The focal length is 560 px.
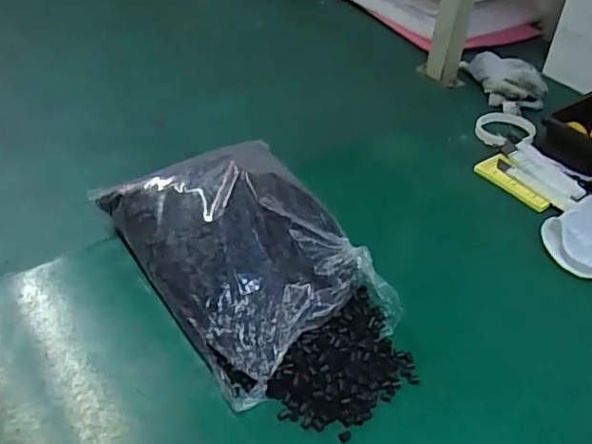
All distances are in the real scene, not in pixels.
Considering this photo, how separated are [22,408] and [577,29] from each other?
1.02 metres

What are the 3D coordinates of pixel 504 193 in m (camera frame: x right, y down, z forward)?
(0.271, -0.037, 0.714)

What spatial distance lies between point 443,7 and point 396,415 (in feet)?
2.39

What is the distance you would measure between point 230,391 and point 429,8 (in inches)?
35.78

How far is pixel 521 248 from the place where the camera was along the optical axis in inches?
24.79

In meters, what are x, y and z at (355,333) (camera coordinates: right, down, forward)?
(0.055, 0.103, 0.513)

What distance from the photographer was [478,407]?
47.7 centimetres

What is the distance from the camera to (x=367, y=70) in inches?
35.87

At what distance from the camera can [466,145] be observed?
811mm

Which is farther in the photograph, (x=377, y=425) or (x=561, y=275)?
(x=561, y=275)

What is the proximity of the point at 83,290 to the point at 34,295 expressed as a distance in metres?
0.04

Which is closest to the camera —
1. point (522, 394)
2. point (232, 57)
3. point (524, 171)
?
point (522, 394)

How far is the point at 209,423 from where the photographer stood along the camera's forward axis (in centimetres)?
44.5

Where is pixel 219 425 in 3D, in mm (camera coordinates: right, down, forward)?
(-59, 160, 444)

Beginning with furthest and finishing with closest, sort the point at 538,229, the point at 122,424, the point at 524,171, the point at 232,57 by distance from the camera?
the point at 232,57
the point at 524,171
the point at 538,229
the point at 122,424

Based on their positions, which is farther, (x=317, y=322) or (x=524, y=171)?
(x=524, y=171)

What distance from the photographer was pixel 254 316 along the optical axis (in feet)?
1.64

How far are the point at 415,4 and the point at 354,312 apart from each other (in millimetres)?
796

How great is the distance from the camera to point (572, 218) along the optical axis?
638mm

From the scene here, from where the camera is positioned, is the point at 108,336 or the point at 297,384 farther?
the point at 108,336

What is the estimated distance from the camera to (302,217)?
566 mm

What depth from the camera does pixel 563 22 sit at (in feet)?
3.32

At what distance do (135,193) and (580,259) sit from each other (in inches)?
19.04
